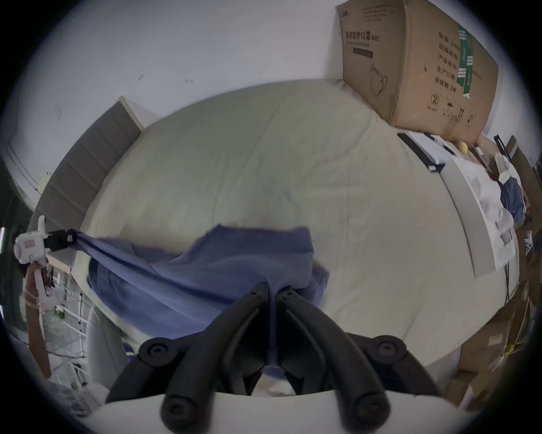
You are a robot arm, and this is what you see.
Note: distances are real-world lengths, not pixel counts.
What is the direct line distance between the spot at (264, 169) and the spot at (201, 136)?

32.0 cm.

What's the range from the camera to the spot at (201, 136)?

47.3 cm.

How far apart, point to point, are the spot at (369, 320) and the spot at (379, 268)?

7.7 cm.

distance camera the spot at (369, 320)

16.1 cm.

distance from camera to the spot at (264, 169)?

32.6 cm.

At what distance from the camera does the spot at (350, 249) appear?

21.7 cm.

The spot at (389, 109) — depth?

33.6 cm.

